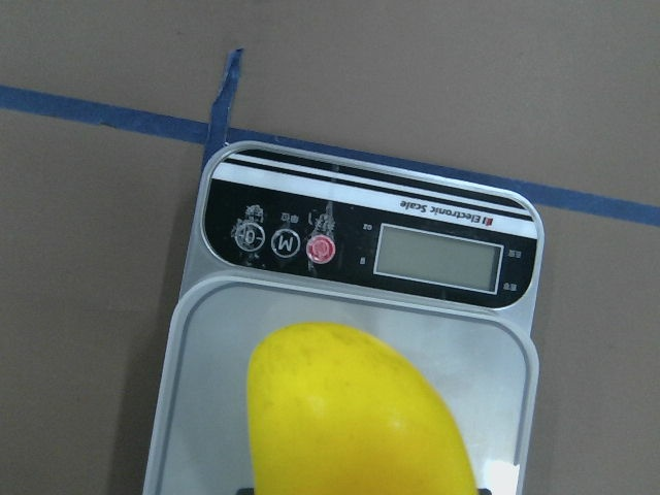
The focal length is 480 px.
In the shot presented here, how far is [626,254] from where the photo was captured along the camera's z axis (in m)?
0.24

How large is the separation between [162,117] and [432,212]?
12.7 centimetres

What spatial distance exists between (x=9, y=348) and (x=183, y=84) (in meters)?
0.14

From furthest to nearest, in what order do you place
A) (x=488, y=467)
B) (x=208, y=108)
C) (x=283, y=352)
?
1. (x=208, y=108)
2. (x=488, y=467)
3. (x=283, y=352)

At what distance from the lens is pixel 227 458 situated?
18.0 centimetres

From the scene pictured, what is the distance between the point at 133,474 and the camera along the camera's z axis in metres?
0.21

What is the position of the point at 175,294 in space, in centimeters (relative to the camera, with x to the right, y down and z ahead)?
(-6.9, 2.0, 21.4)

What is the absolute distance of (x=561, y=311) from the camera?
0.23 meters

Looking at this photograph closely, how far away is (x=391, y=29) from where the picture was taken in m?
0.23

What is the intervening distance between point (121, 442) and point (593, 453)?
0.22 metres

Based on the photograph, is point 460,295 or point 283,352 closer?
point 283,352

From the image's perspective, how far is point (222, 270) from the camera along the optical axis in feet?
0.64

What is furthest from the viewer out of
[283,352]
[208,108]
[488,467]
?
[208,108]

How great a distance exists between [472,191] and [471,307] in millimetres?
50

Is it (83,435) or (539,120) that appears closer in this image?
(83,435)

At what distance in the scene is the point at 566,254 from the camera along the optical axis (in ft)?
0.76

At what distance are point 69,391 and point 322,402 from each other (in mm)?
126

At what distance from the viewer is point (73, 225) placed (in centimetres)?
20.9

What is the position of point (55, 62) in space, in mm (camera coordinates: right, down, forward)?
(-120, -82, 209)

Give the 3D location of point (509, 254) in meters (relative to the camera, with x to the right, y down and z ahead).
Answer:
(0.078, 0.002, 0.208)

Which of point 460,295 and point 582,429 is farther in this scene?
point 582,429

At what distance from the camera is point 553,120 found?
0.23 m

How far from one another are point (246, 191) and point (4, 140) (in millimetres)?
110
